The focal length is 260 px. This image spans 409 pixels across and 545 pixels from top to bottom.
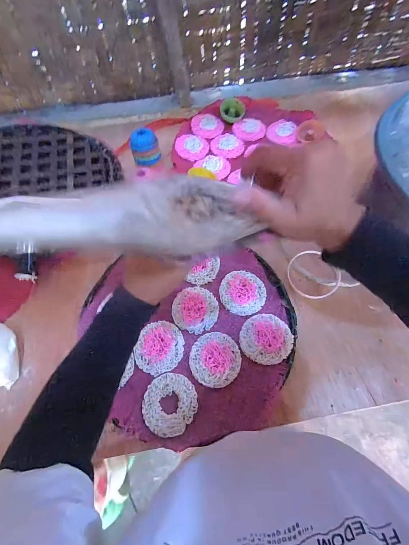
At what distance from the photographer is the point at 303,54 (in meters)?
0.792

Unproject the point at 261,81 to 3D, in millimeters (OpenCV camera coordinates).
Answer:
(184, -610, 839)

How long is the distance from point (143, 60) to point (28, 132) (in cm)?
39.8

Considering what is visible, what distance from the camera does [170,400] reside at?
386 mm

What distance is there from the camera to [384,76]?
85.0 centimetres

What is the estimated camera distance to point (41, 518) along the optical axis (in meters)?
0.198

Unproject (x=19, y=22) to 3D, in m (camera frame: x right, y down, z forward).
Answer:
(-0.450, -0.609, 0.638)

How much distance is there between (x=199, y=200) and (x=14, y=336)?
0.408m

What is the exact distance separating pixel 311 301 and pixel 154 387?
0.296 meters

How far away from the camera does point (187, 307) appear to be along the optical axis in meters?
0.444

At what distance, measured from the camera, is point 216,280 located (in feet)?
1.556

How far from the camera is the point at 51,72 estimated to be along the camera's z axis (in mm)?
733

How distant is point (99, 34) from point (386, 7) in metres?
0.766

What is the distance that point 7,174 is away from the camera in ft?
1.846

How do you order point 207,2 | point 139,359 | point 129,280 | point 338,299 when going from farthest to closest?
1. point 207,2
2. point 338,299
3. point 139,359
4. point 129,280

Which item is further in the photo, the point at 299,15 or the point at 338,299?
the point at 299,15

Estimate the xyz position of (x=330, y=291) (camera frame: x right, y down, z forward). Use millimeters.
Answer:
(220, 33, 458)

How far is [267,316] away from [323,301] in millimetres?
108

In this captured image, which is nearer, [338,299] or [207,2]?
[338,299]

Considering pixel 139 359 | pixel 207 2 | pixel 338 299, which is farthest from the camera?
pixel 207 2

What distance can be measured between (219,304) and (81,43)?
78.5 cm

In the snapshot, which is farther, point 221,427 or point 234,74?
point 234,74

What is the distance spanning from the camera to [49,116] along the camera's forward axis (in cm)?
80.8
